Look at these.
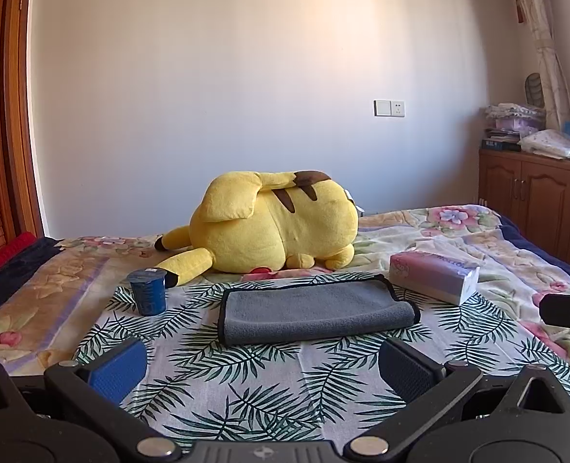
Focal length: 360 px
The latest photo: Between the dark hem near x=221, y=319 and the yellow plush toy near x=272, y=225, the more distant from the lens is the yellow plush toy.
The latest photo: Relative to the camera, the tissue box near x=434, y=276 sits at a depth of 56.6 cm.
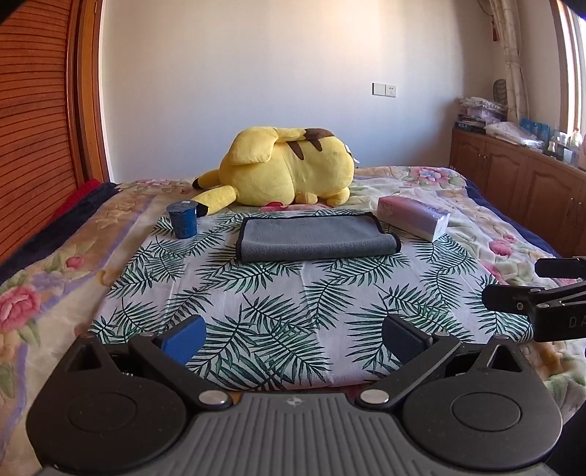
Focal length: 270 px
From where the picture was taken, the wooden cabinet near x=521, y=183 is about 104.8 cm away.
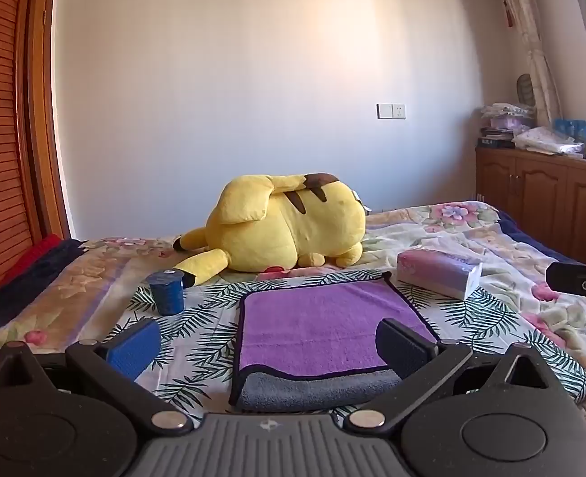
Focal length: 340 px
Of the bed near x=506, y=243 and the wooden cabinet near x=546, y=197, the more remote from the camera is the wooden cabinet.
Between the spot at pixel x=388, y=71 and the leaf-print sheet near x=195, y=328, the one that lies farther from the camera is the spot at pixel x=388, y=71.
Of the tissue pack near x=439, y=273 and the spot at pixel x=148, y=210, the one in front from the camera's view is the tissue pack near x=439, y=273.
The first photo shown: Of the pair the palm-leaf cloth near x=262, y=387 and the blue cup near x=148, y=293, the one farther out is the blue cup.
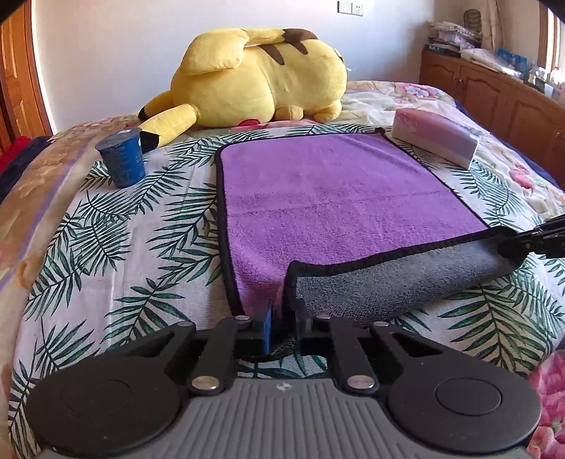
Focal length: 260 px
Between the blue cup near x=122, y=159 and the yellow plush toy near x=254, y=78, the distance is 30.1 cm.
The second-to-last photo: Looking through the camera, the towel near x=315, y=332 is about 46.3 cm away.
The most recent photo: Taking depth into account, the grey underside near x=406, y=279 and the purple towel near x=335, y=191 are 12.8 cm apart.
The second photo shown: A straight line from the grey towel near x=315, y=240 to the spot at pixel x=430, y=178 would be 72.9 cm long.
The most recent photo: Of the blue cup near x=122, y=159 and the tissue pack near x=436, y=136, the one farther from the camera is the tissue pack.
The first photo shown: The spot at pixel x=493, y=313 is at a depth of 50.3 cm.
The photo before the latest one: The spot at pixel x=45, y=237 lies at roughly 74.0 cm from the camera.
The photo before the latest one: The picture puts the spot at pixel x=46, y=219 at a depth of 75.1 cm.
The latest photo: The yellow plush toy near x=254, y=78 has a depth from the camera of 42.5 cm.
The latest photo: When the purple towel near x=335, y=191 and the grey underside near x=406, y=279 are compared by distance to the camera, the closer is the grey underside.
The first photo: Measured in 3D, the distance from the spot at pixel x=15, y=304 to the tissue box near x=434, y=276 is 75.3 cm.
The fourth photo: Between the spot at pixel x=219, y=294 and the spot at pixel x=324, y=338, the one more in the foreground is the spot at pixel x=324, y=338.
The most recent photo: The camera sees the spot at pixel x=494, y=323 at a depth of 14.9 cm.
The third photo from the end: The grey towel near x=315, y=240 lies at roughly 49.6 cm from the camera.
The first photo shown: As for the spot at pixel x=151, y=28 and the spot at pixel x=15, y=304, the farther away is the spot at pixel x=151, y=28.
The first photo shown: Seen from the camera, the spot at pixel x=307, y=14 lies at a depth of 155.7 cm.
